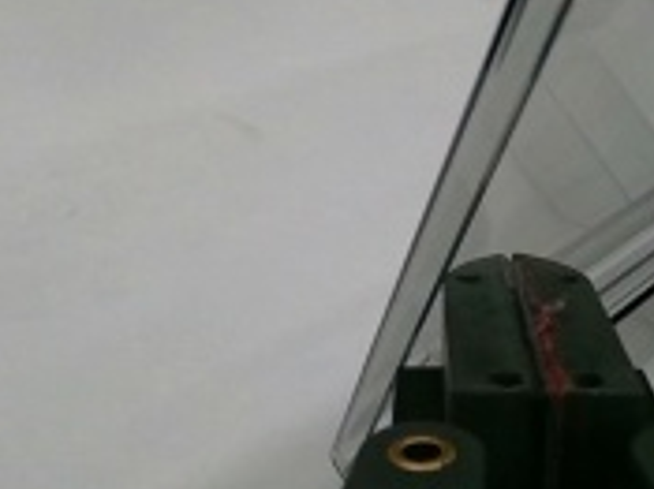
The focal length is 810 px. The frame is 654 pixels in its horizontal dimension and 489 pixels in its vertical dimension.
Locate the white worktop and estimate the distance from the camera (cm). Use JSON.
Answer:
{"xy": [16, 207], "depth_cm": 25.9}

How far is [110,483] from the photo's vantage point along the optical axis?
182mm

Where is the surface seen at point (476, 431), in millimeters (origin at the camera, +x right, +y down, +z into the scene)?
(14, 18, 75)

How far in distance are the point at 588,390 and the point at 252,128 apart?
0.768 ft

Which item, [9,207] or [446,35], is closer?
[9,207]

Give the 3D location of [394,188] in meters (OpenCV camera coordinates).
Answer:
(0.023, -0.018, 0.269)

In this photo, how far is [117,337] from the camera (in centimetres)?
21.6

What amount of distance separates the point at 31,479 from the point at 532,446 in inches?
5.50

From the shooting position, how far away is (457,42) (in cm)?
35.5

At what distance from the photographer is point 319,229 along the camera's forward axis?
251 millimetres

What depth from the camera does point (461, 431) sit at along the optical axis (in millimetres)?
71

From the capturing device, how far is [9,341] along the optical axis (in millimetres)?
215

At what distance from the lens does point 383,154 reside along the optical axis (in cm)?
28.5

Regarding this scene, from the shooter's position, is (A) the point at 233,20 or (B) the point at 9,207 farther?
(A) the point at 233,20

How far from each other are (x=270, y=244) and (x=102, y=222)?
2.01 inches

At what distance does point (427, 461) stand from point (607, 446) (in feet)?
0.060

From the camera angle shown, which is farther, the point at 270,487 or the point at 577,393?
the point at 270,487

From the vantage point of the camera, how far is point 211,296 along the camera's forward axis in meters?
0.228
